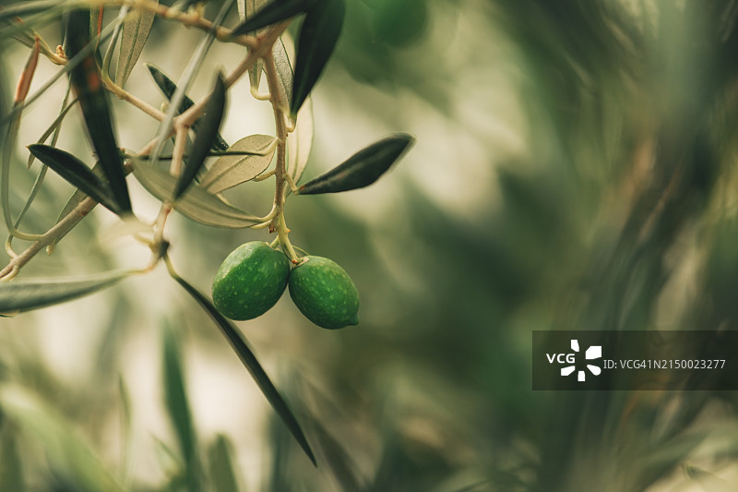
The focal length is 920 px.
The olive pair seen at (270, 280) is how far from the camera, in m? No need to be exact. Approximately 0.26 meters.
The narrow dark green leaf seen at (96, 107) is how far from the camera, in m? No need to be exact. Approximately 0.20 meters.
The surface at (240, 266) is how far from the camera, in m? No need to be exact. Approximately 0.26 meters.
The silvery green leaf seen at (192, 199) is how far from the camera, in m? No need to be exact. Approximately 0.22 meters.
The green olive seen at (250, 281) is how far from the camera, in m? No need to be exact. Approximately 0.26 meters.
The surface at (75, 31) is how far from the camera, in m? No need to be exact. Approximately 0.21 meters.
